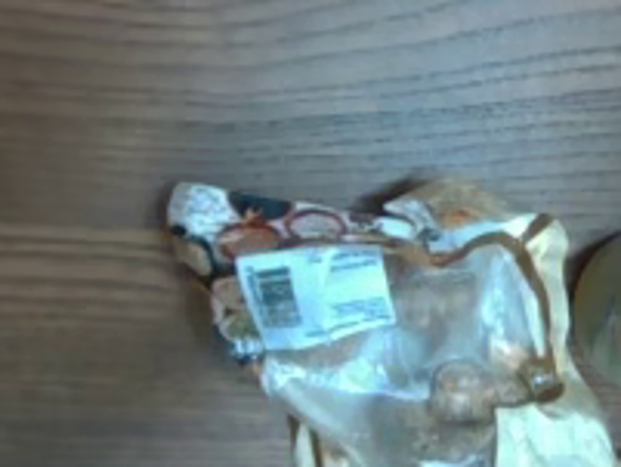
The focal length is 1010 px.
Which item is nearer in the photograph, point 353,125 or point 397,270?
point 397,270

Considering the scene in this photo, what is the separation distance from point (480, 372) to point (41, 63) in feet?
0.635

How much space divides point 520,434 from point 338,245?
9.9cm

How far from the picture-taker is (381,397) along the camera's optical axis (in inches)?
14.58

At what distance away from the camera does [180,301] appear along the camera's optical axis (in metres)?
0.391

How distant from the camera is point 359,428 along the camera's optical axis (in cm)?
37.2

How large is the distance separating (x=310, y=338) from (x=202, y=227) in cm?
5.4

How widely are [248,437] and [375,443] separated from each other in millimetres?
54

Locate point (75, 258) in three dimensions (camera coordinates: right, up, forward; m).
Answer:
(-0.084, -0.009, 0.387)

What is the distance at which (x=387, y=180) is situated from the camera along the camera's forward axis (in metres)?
0.393

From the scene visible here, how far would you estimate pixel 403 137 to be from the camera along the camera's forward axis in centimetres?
39.2

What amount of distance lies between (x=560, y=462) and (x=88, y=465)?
0.178 meters

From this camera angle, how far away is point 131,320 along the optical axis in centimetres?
39.0

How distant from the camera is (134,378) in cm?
39.1

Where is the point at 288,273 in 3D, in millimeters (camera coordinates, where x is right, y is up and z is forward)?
(-6, -14, 349)

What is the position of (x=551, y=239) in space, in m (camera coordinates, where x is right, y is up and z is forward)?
(0.089, -0.002, 0.362)

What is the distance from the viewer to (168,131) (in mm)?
386

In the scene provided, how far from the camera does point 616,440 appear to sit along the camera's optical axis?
0.406 metres

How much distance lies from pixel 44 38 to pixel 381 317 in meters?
0.156

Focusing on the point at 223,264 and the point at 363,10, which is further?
the point at 363,10
